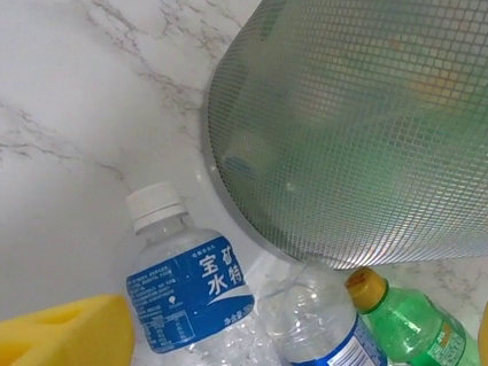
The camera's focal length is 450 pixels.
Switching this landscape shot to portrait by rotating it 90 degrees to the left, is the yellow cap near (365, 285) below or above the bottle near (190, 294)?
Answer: above
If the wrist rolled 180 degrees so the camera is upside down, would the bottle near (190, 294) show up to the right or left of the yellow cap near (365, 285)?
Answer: right
